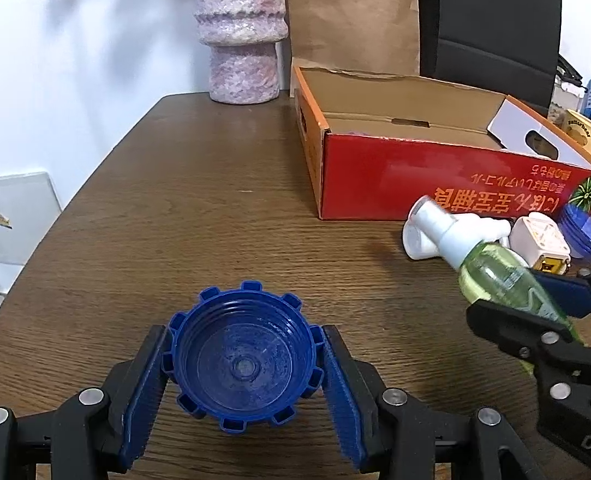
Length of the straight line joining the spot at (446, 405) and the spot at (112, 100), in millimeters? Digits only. 670
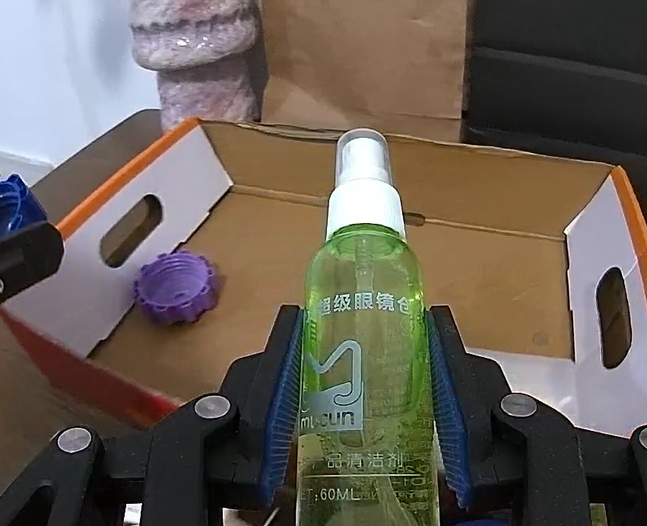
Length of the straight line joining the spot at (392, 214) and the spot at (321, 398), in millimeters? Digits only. 56
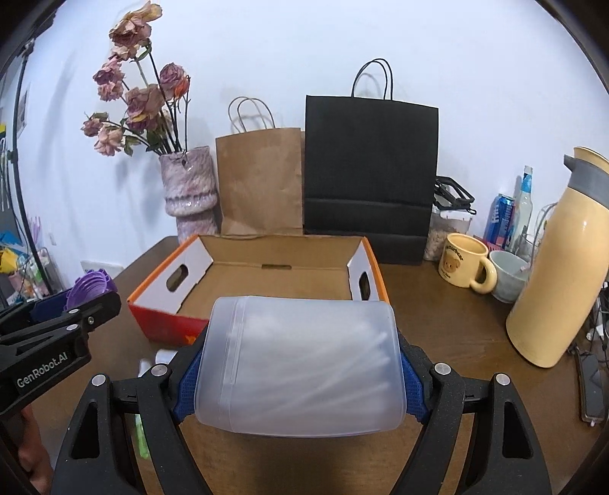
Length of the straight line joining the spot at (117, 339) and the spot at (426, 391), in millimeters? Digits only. 399
